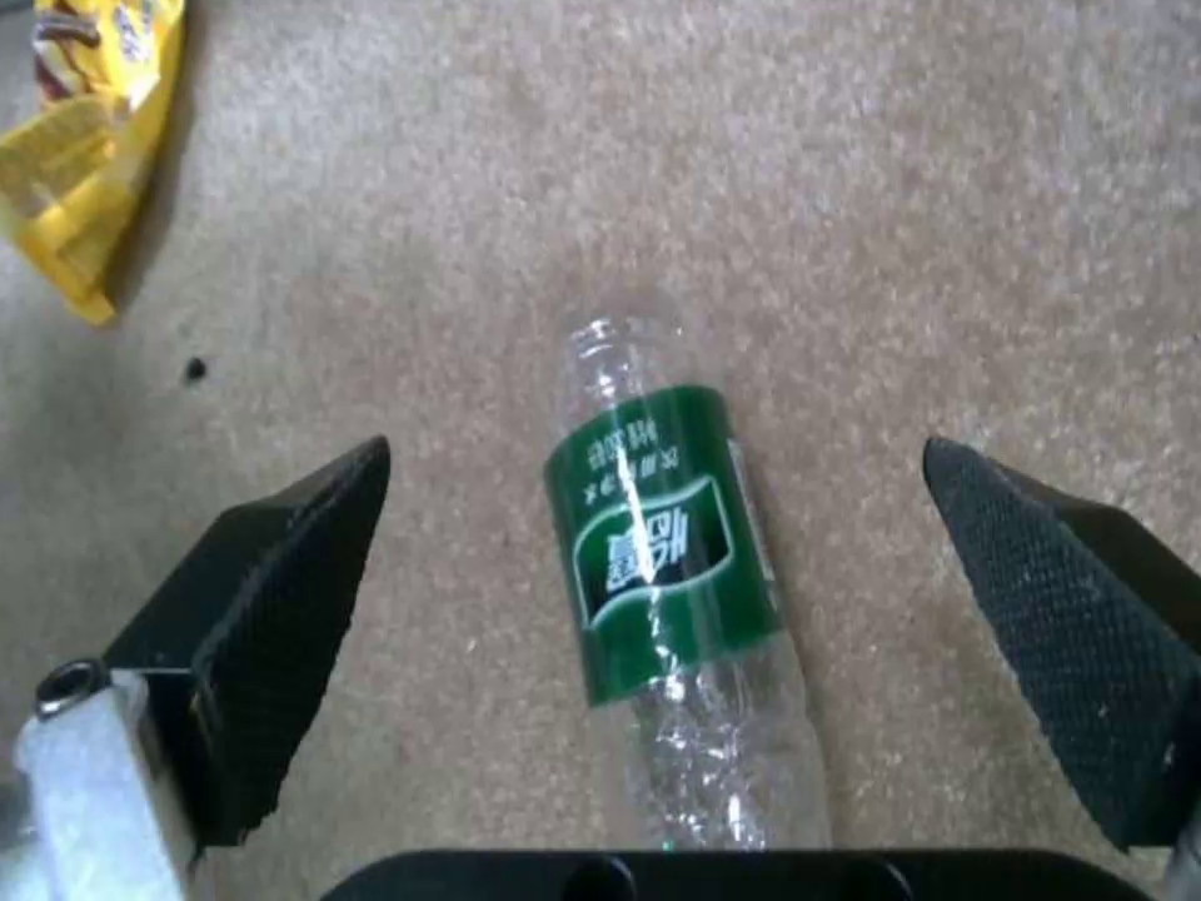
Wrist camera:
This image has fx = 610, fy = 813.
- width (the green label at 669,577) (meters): 0.055
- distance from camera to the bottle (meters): 0.158
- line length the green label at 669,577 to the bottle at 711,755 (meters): 0.036
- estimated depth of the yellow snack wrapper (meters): 0.331
